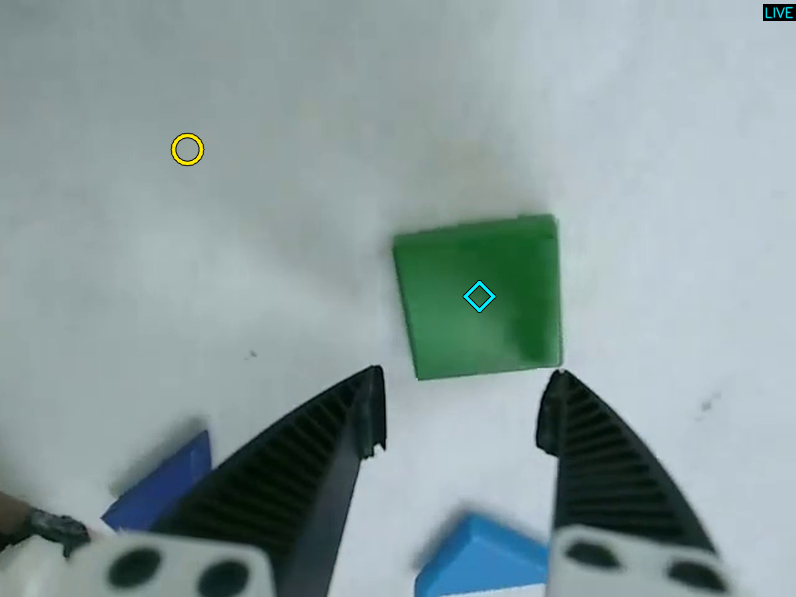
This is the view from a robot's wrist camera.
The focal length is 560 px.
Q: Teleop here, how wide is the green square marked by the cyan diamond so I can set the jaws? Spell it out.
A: Four centimetres.
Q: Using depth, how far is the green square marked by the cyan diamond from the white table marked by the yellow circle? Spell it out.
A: Eight centimetres.
